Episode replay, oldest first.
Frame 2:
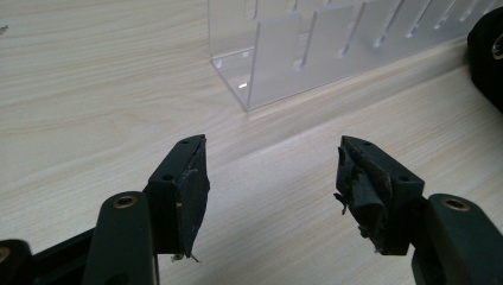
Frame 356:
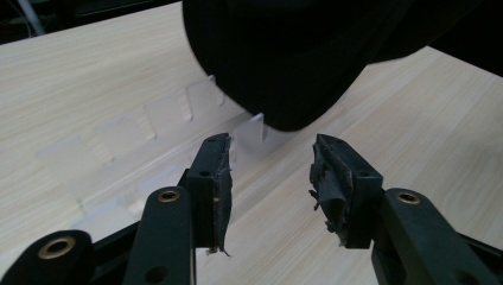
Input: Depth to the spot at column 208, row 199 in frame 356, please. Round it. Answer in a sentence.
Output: The spot at column 208, row 199 in frame 356 lies at roughly 3 inches from the camera.
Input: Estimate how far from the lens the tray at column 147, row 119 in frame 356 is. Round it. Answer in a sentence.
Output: From the lens, the tray at column 147, row 119 in frame 356 is about 8 inches away.
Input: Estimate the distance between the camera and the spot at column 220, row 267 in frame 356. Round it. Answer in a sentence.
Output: Relative to the camera, the spot at column 220, row 267 in frame 356 sits at a depth of 8 inches.
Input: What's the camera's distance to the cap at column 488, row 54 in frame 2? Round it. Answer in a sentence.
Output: Looking through the camera, the cap at column 488, row 54 in frame 2 is about 9 inches away.
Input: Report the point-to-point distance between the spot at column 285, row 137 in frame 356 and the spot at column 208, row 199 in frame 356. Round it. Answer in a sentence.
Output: The segment joining the spot at column 285, row 137 in frame 356 and the spot at column 208, row 199 in frame 356 has a length of 8 inches.
